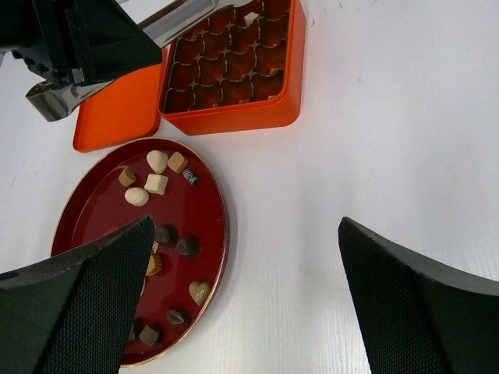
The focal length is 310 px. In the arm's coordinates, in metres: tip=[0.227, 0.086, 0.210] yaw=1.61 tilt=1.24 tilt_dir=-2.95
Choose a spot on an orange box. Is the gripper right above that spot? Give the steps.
Orange box: pixel (214, 93)
Spot straight below the gripper: (327, 261)
Error right in the picture ≈ -0.124 m
Error up in the picture ≈ 0.222 m
Picture right, in the arm's axes = (cos(yaw), sin(yaw)) = (cos(1.61), sin(1.61)) = (-0.039, 0.999)
Picture up, in the arm's axes = (-sin(yaw), cos(yaw)) = (-0.999, -0.039)
Move = error right × picture right + error up × picture up = -0.124 × (-0.039, 0.999) + 0.222 × (-0.999, -0.039) = (-0.217, -0.133) m
New position = tip + move = (0.227, 0.086) + (-0.217, -0.133) = (0.010, -0.047) m
Length of the move = √((-0.217)² + (-0.133)²) = 0.255 m
Lined up (within 0.02 m)? 0.255 ≥ 0.02, so no
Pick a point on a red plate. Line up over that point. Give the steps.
Red plate: pixel (96, 209)
Spot straight below the gripper: (327, 261)
Error right in the picture ≈ -0.354 m
Error up in the picture ≈ 0.092 m
Picture right, in the arm's axes = (cos(yaw), sin(yaw)) = (cos(1.61), sin(1.61)) = (-0.039, 0.999)
Picture up, in the arm's axes = (-sin(yaw), cos(yaw)) = (-0.999, -0.039)
Move = error right × picture right + error up × picture up = -0.354 × (-0.039, 0.999) + 0.092 × (-0.999, -0.039) = (-0.078, -0.357) m
New position = tip + move = (0.227, 0.086) + (-0.078, -0.357) = (0.149, -0.271) m
Length of the move = √((-0.078)² + (-0.357)²) = 0.365 m
Lined up to begin with (within 0.02 m)? 0.365 ≥ 0.02, so no
